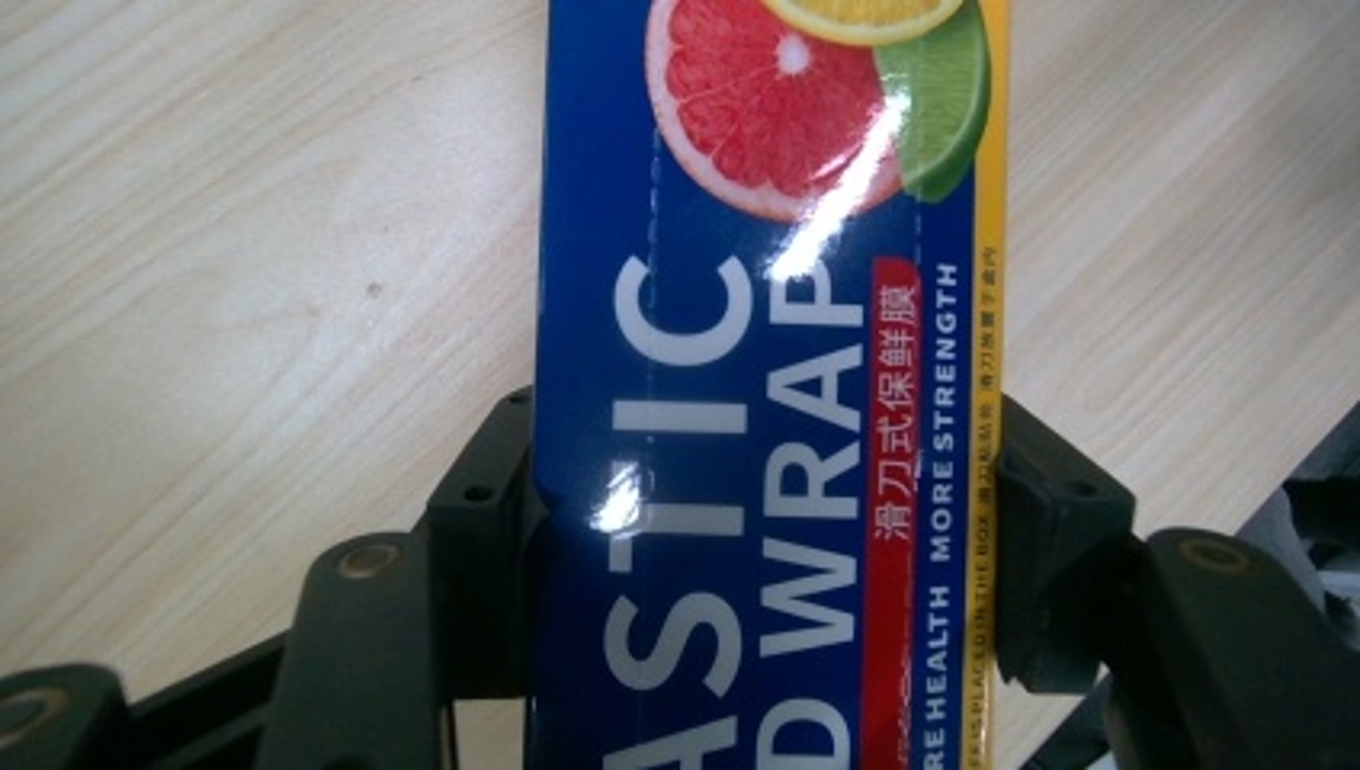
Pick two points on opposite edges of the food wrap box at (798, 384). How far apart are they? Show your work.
Physical span ~ 5.2 cm
Edge pixels: (538, 378), (1000, 390)
Apparent span = sqrt((1000 - 538)**2 + (390 - 378)**2) = 462 px
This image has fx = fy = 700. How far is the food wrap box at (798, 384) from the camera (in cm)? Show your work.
Distance = focal length * physical span / apparent span = 700 * 5.2 / 462 = 7.9 cm
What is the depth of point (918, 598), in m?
0.077
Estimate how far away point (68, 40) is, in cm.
15.0
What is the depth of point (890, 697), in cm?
7.7
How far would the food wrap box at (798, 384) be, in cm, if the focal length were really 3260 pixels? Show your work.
Distance = focal length * physical span / apparent span = 3260 * 5.2 / 462 = 36.7 cm
